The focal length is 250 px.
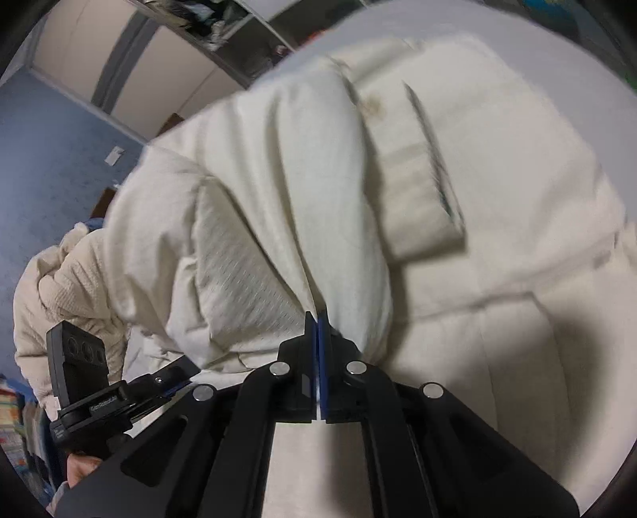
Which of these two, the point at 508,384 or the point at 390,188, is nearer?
the point at 508,384

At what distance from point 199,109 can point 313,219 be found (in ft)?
5.542

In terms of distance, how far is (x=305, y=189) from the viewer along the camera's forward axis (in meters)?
0.120

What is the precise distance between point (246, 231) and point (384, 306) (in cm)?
7.8

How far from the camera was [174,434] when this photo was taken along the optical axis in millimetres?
47

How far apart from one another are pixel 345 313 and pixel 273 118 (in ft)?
0.399

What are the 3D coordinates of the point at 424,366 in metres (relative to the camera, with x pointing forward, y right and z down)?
(0.099, 0.050, 0.049)

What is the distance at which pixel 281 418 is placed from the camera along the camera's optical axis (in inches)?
2.57

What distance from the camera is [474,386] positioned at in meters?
0.079

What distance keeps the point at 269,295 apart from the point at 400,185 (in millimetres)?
84

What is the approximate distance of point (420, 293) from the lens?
0.118 m

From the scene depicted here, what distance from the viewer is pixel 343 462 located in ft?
0.313

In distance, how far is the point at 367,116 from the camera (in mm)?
134

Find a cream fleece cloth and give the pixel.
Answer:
(59, 279)

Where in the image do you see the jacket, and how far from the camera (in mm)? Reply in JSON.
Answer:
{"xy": [278, 199], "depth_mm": 121}

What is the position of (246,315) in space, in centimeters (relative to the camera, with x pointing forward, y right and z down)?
(11.9, -3.6, 2.8)

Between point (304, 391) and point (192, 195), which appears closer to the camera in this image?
point (304, 391)

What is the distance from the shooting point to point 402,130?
11.5 cm
